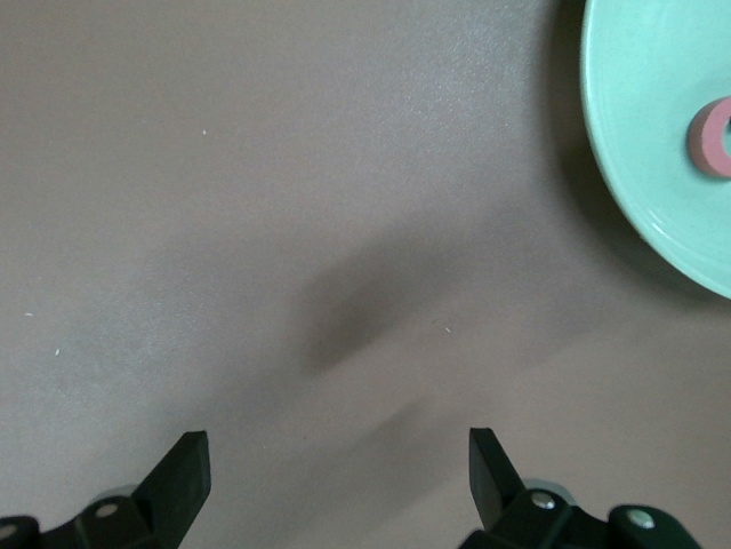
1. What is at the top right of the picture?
a mint-green plate with a pink item on it
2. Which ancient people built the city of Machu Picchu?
The Inca built Machu Picchu in the 15th century.
3. depth from camera for the point at pixel (x=713, y=137)
In centimetres, please. No need to be exact. Number only.
17
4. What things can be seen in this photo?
a green plate, a curved pink item, black gripper fingers, a grey surface
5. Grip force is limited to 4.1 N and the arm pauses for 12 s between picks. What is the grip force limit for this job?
4.1 N
6. Is the point at (x=181, y=506) more in the foreground than the point at (x=412, y=262)?
Yes
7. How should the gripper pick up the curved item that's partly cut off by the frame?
Move the camera until the whole item is in view, then close the fingers gently on its sides.
